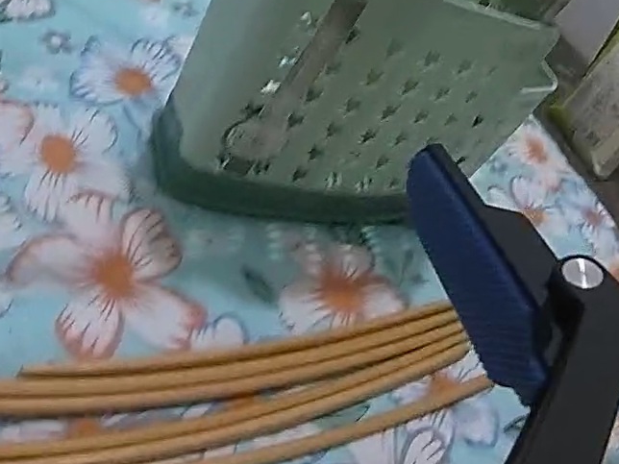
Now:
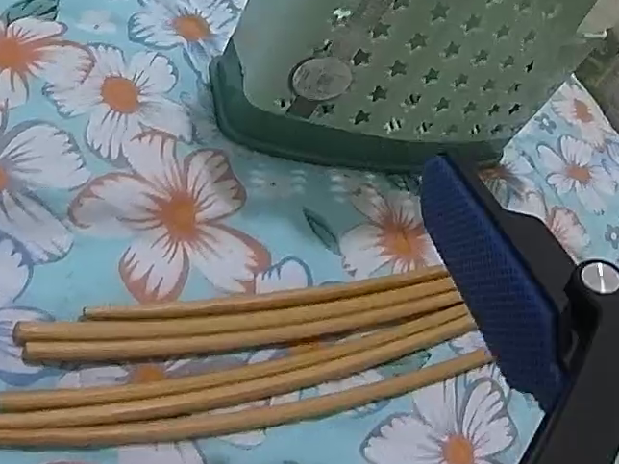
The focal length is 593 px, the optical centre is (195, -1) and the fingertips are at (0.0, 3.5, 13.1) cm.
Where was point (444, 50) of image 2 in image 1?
[380, 112]
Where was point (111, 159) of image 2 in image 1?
[48, 221]
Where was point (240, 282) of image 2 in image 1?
[175, 340]
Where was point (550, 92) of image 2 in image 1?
[502, 137]
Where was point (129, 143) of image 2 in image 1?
[65, 204]
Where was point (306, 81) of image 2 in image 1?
[239, 142]
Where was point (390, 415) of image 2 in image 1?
out of view
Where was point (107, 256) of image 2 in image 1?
[44, 314]
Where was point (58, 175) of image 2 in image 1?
out of view
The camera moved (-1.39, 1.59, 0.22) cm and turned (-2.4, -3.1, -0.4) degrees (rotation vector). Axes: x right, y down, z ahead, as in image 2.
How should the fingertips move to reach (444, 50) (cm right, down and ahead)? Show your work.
Match in image 1: (380, 112)
Lens distortion: noticeable, but triangulation still works here
With the camera's turn undone = (380, 112) rotated by (2.4, 3.1, 0.4) degrees = (414, 90)
Shift in y = 90 - 50 = 40 px
Pixels from centre = 90 - (-1) = 91 px
Depth = (focal length · move down - pixels from centre · move ahead) / shift = (593 · 1.59 - 91 · 0.22) / 40 = (942.87 - 20.02) / 40 = 922.85 / 40 = 23.1 cm
Right of the camera ≈ 10.4 cm
Down from the camera ≈ 2.1 cm
From the fingertips = (right, down, depth) - fingertips = (10.4, 2.1, 23.1) - (0.0, 3.5, 13.1) = (10.4, -1.4, 10.0) cm
Between the fingers? no
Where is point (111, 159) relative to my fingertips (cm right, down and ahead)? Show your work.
Match in image 1: (48, 221)
Lens distortion: too large to triangulate
Depth by eye ≈ 21.6 cm
Right of the camera ≈ -3.2 cm
Down from the camera ≈ 6.0 cm
From the fingertips = (right, down, depth) - fingertips = (-3.2, 6.0, 21.6) - (0.0, 3.5, 13.1) = (-3.2, 2.5, 8.5) cm
Between the fingers? no
